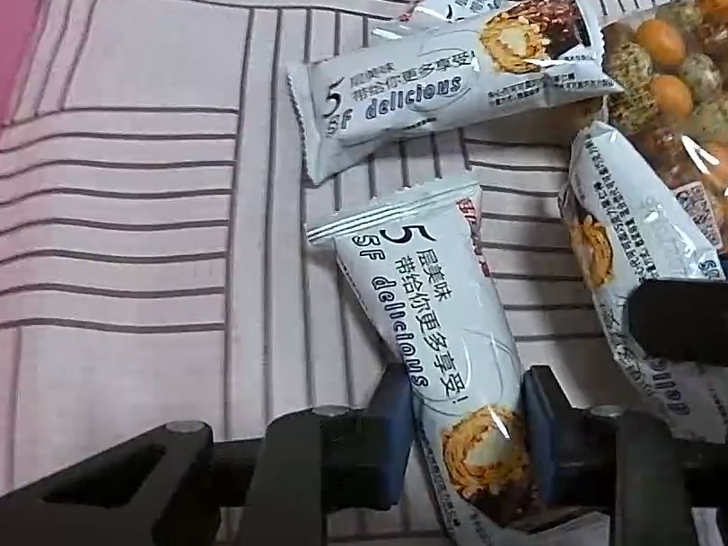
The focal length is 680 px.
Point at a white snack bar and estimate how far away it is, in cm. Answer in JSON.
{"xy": [536, 54], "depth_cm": 19.1}
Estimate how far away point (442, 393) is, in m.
0.143
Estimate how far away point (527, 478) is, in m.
0.136
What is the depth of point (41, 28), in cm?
19.9
